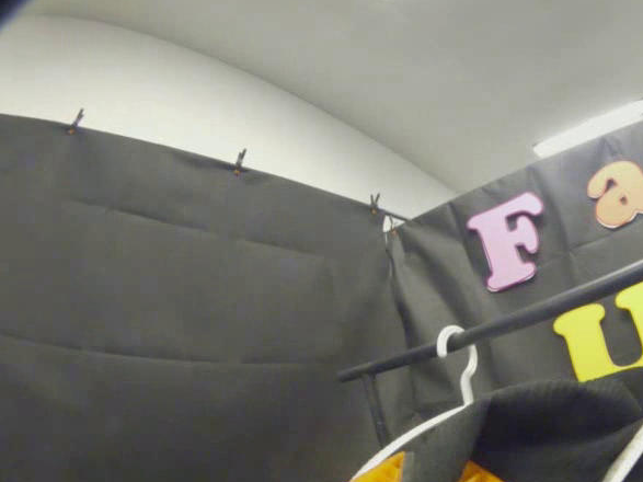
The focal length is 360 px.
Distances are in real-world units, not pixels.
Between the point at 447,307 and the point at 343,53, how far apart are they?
1922mm

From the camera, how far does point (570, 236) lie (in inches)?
34.15

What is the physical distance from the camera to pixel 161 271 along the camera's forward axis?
82.1cm

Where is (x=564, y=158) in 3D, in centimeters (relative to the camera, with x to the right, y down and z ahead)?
(82.7, -36.3, 99.0)

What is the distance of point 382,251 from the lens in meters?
1.368

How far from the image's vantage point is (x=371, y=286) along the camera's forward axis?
4.008 ft

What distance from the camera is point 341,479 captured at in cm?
69.7

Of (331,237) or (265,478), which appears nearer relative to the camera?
(265,478)

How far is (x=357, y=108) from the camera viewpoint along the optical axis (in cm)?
247.6

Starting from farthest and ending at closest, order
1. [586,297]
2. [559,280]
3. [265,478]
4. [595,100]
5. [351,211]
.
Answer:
[595,100], [351,211], [559,280], [265,478], [586,297]

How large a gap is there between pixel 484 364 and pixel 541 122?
7.523ft

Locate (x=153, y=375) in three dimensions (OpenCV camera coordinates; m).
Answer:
(-0.387, 0.305, 0.653)

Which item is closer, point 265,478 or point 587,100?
point 265,478

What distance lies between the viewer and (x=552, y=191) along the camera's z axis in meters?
0.977

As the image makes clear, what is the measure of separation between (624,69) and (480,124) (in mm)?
1264

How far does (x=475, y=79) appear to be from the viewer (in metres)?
2.032

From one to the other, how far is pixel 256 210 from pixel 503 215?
2.720 ft

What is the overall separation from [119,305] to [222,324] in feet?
0.883

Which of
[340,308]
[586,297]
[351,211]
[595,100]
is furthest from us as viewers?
[595,100]

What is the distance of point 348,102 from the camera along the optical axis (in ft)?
7.944

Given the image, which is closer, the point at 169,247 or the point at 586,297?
the point at 586,297

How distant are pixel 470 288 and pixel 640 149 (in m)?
0.831

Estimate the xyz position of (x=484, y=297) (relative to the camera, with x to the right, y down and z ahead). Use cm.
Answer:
(52.2, 20.5, 102.7)
